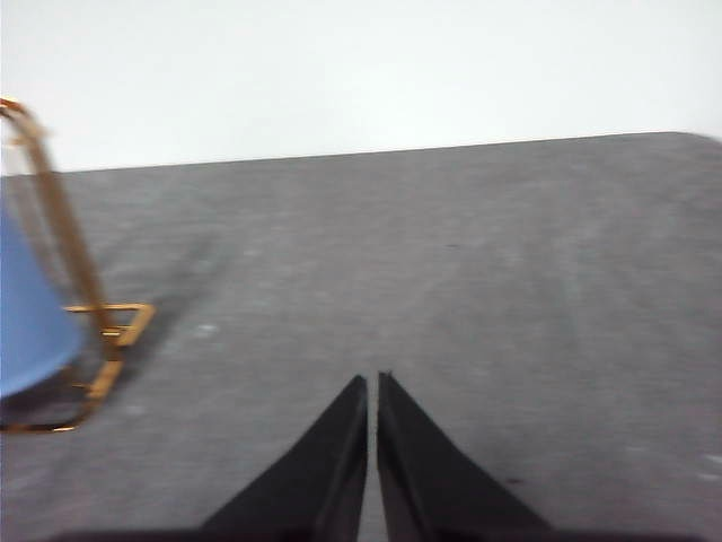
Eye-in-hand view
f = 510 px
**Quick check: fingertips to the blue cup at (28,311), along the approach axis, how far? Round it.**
0.14 m.

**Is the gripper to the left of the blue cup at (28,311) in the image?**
No.

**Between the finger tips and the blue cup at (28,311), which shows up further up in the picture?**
The blue cup at (28,311).

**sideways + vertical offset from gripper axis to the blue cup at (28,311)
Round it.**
0.18 m left / 0.04 m down.

